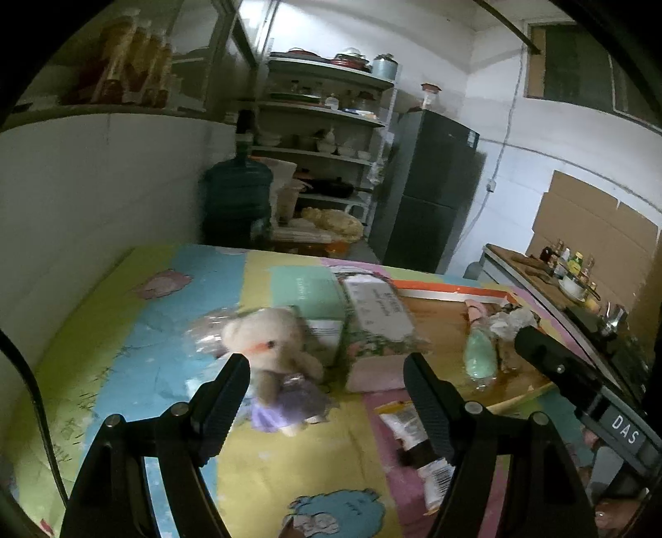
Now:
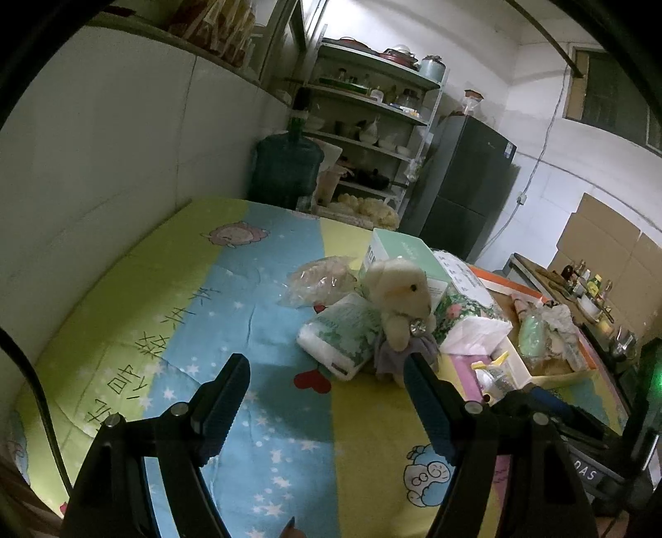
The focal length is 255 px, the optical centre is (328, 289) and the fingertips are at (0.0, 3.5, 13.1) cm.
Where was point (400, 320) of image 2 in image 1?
[265, 377]
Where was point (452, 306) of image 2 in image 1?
[350, 346]
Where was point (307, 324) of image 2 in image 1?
[191, 380]
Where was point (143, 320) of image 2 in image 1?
[81, 379]
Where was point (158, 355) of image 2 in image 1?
[90, 409]
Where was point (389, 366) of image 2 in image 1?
[263, 422]
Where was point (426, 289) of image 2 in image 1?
[302, 337]
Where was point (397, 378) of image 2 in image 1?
[281, 430]
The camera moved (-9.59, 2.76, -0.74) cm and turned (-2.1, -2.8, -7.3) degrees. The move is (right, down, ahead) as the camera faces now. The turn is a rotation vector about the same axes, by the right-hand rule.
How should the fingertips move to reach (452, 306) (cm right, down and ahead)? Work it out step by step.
Match in image 1: (350, 346)
Lens distortion: too large to triangulate
Depth ≈ 22.6 cm
Right of the camera ≈ 12.0 cm
Down from the camera ≈ 1.7 cm
From the fingertips = (right, down, depth) - fingertips = (12.0, 1.7, 22.6) - (0.0, 3.5, 13.1) = (12.0, -1.8, 9.5) cm
Between the fingers? no
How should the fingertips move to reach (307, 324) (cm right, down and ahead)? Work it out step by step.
Match in image 1: (191, 380)
Lens distortion: too large to triangulate
Depth ≈ 19.2 cm
Right of the camera = (x - centre x) · depth / focal length = (307 - 328) · 19.2 / 255 = -1.6 cm
Down from the camera = (y - centre y) · depth / focal length = (324 - 289) · 19.2 / 255 = 2.6 cm
From the fingertips = (right, down, depth) - fingertips = (-1.6, 2.6, 19.2) - (0.0, 3.5, 13.1) = (-1.6, -0.9, 6.1) cm
Between the fingers? no
